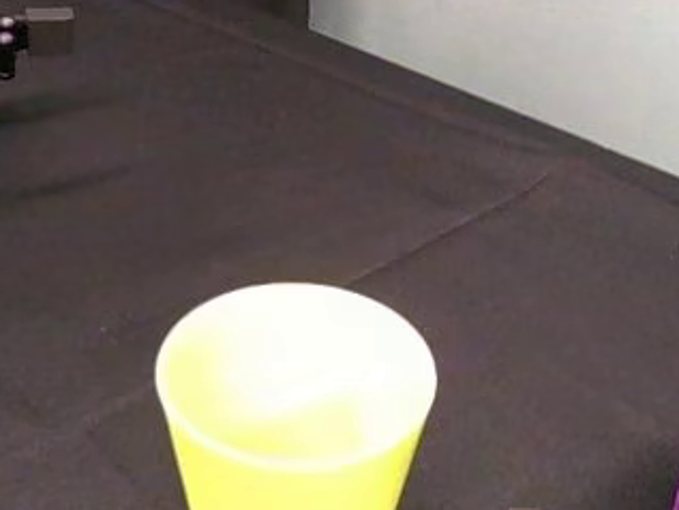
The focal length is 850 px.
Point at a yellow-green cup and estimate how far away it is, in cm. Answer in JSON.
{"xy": [294, 386], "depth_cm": 22.3}
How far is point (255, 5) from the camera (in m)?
0.867
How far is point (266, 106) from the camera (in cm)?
51.4
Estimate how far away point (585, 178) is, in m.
0.443
